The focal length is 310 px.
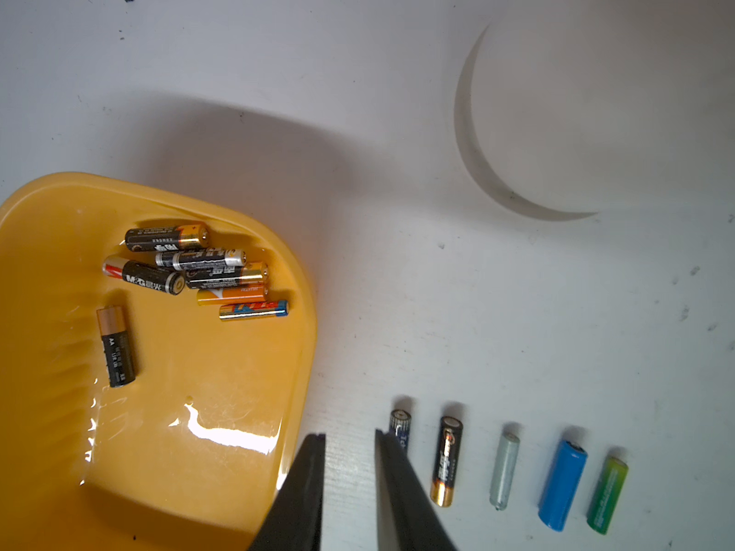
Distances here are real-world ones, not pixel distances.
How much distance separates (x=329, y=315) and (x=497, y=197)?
125 mm

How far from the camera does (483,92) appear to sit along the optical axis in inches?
7.56

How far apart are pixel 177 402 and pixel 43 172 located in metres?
0.17

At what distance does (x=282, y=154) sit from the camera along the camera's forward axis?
0.633 feet

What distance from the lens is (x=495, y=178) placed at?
0.20m

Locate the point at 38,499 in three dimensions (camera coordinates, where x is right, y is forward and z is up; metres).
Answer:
(-0.206, 0.179, -0.131)

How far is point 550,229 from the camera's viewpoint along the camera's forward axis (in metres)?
0.20

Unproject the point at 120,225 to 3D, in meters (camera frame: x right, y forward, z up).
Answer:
(-0.155, 0.182, 0.029)

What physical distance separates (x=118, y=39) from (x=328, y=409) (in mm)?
263

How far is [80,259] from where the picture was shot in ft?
0.58

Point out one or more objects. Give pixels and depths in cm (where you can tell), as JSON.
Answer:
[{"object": "box", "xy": [48, 430], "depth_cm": 17.6}, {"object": "white cup", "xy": [620, 119]}]

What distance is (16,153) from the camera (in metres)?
0.19

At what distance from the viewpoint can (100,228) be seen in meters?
0.18

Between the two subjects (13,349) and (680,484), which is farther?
(680,484)

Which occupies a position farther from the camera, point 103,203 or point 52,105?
point 52,105

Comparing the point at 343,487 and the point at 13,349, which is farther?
the point at 343,487

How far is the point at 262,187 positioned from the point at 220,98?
59 millimetres

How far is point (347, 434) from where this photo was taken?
0.20 m
